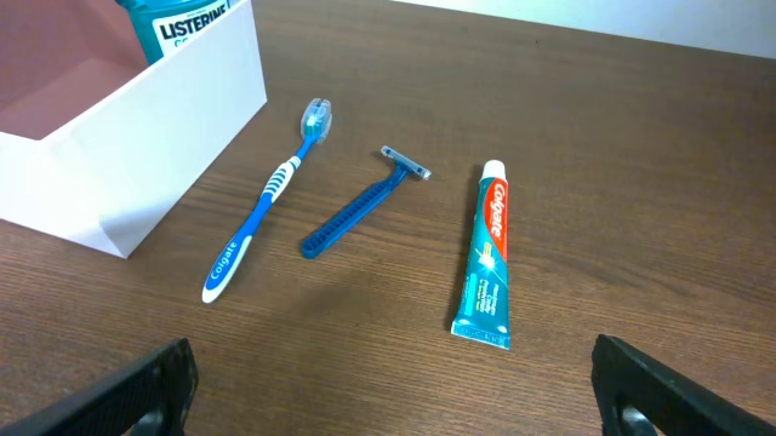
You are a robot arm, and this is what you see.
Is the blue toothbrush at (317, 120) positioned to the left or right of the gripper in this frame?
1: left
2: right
1
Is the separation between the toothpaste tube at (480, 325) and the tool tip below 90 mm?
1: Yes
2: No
2
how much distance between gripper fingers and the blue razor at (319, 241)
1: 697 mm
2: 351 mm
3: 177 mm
3
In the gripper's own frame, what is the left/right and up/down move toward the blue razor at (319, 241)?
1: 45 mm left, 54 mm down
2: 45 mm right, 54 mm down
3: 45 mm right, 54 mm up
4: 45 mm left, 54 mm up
1
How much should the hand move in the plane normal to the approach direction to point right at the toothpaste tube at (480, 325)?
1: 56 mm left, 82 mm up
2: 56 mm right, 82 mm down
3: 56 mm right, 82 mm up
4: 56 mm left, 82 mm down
2
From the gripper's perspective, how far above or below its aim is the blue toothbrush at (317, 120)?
8 mm up
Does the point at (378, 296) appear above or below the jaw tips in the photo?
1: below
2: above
2
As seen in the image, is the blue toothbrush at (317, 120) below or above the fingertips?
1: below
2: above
2
